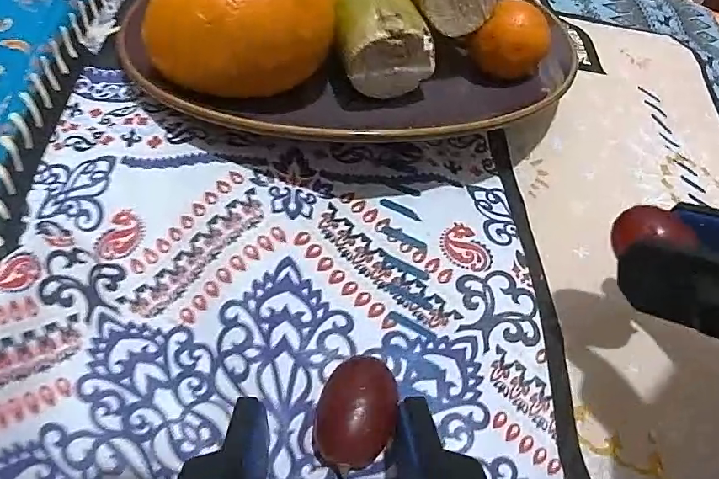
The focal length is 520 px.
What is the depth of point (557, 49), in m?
0.191
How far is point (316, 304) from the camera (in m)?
0.144
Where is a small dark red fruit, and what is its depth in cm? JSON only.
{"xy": [359, 401], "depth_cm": 11.9}
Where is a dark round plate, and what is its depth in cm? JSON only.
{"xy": [457, 102], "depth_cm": 17.6}
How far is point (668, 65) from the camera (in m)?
0.241
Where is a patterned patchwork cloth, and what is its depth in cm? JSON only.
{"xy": [167, 268], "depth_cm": 14.5}
